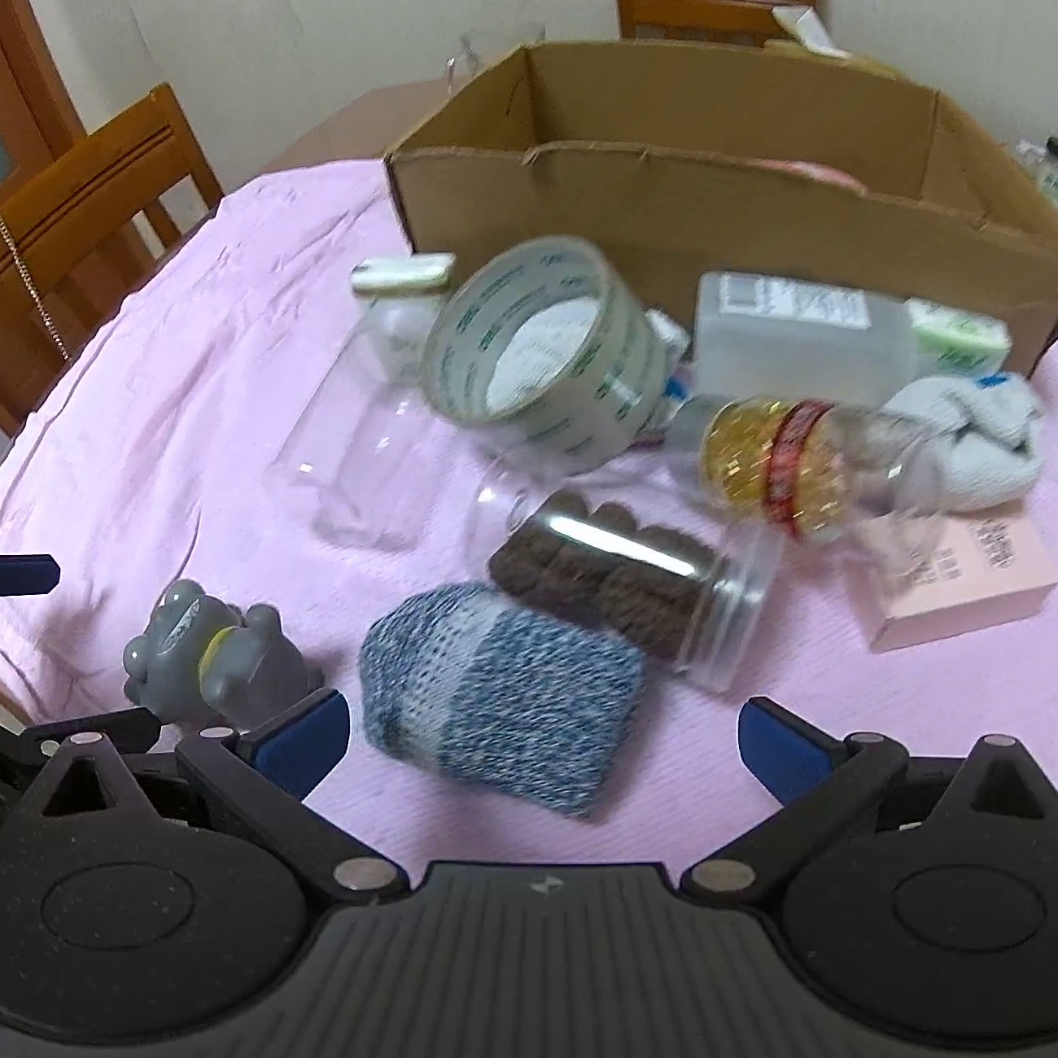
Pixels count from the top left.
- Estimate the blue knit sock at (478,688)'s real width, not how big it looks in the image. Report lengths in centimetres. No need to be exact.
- ~5 centimetres
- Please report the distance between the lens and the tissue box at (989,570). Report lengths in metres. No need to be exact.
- ~0.17 metres
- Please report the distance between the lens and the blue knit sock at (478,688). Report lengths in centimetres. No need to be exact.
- ~16 centimetres
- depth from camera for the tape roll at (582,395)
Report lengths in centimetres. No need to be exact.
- ~19 centimetres
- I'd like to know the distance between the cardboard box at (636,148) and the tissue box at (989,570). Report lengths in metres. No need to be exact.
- ~0.19 metres
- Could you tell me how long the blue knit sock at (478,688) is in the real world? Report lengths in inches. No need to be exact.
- ~3 inches
